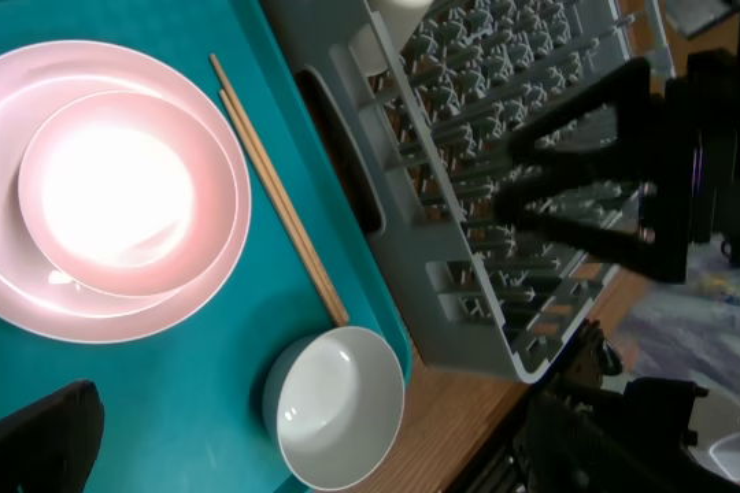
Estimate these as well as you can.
Ranking the white bowl near (335, 381) and the pink bowl near (128, 180) by distance from the camera, which comes out farther? Reply in plain English.
Answer: The farther one is the white bowl.
Width of the pink bowl near (128, 180) please. Reply in plain English.
Answer: The pink bowl near (128, 180): about 122 mm.
